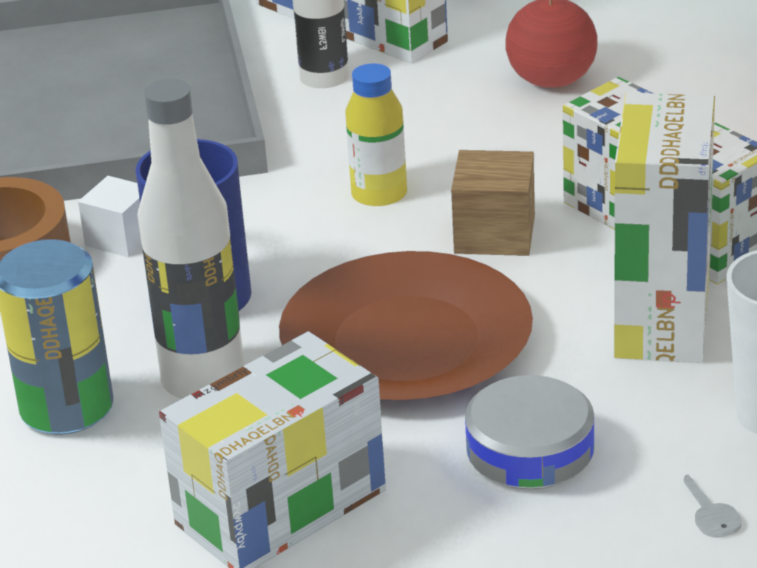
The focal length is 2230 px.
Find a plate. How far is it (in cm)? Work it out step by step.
Position in the image: (415, 319)
Endpoints: (280, 334), (532, 315)
Size in the image = sqrt((532 - 280)**2 + (334 - 315)**2) = 253 px
Actual size ~ 17.9 cm
Depth = focal length * actual size / size in the image = 2230 * 17.9 / 253 = 157.8 cm
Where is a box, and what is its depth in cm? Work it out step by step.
Position in the image: (663, 226)
Endpoints: (657, 359), (666, 94)
Size in the image = sqrt((666 - 657)**2 + (359 - 94)**2) = 265 px
Actual size ~ 18.5 cm
Depth = focal length * actual size / size in the image = 2230 * 18.5 / 265 = 155.7 cm
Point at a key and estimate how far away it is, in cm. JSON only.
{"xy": [713, 514], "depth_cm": 141.9}
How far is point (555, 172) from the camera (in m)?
1.772
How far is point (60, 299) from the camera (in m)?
1.465
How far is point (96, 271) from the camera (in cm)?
169.4
